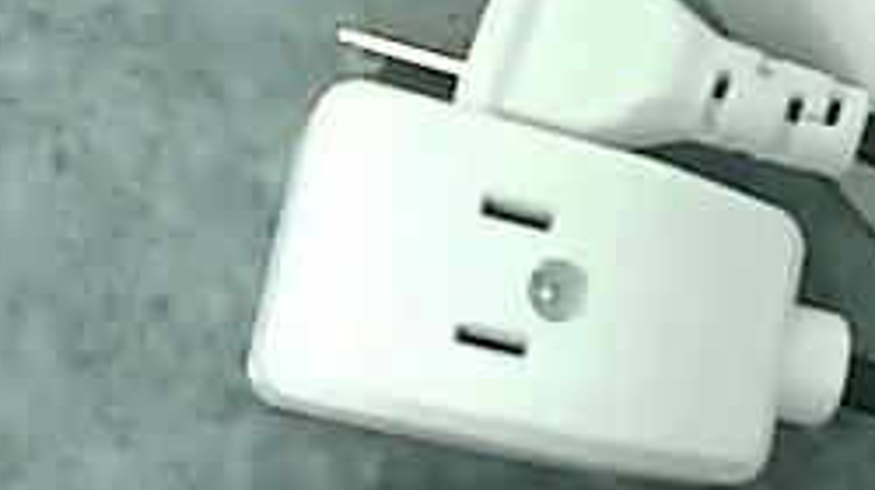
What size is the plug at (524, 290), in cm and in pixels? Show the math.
True span ≈ 5.7 cm
Edge pixels: (276, 233), (846, 364)
Span in the image = √((846 − 276)² + (364 − 233)²) = 585 px
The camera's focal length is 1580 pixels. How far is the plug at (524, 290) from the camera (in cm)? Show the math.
Depth = focal length × true span ÷ span in the image = 1580 × 5.7 ÷ 585 = 15.4 cm
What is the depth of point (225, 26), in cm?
16.2
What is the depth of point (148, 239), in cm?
15.6
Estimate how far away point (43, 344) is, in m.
0.15
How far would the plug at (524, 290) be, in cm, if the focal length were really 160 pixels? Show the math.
Depth = focal length × true span ÷ span in the image = 160 × 5.7 ÷ 585 = 1.6 cm
